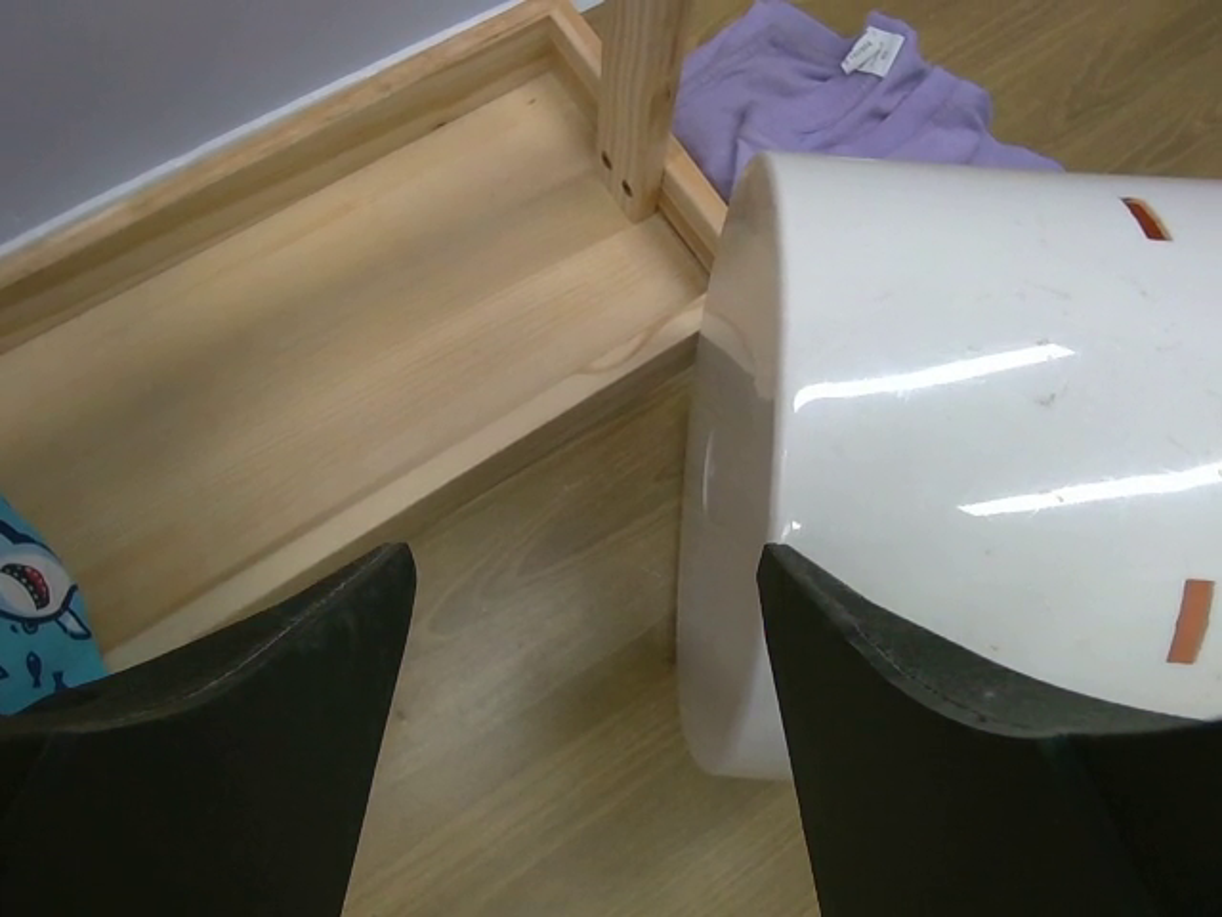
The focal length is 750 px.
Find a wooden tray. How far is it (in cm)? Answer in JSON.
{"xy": [302, 344], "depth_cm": 44.2}
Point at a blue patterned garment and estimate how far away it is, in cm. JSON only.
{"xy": [48, 650], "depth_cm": 31.6}
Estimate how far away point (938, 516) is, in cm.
18.6
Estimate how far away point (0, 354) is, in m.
0.433
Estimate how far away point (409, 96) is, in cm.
44.6
